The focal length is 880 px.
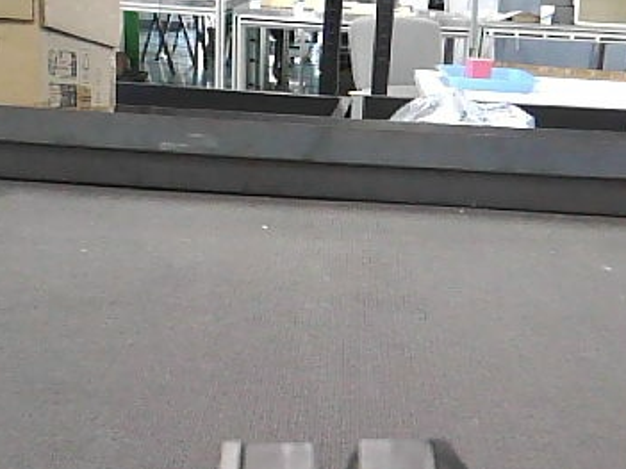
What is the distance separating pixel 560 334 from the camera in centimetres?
60.9

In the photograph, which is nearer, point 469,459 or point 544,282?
point 469,459

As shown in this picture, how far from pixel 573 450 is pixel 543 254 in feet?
1.10

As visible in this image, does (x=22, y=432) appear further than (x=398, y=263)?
No

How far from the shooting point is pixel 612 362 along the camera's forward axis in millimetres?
567

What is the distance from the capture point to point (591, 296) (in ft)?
2.23

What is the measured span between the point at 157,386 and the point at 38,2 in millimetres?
544

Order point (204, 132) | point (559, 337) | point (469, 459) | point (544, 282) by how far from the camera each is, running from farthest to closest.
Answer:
1. point (204, 132)
2. point (544, 282)
3. point (559, 337)
4. point (469, 459)

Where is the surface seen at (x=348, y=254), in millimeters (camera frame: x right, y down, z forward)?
(30, 17, 753)

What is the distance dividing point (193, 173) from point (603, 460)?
0.57 m

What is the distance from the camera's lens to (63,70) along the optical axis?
0.98 m

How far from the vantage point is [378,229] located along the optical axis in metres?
0.82

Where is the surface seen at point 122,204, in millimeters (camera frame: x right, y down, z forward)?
(-186, -29, 871)

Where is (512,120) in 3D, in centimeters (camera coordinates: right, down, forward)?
(34.6, -19.8, 154.8)

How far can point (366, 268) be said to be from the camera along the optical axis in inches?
28.34

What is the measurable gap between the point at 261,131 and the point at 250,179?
0.165 ft

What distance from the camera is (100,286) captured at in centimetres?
65.6

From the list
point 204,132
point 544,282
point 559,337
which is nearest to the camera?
point 559,337

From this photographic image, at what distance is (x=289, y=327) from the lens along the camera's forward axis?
59.9cm

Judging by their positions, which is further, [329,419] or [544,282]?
[544,282]

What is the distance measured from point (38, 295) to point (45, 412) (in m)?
0.18

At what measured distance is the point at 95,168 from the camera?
36.47 inches

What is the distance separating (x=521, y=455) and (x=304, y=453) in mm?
368
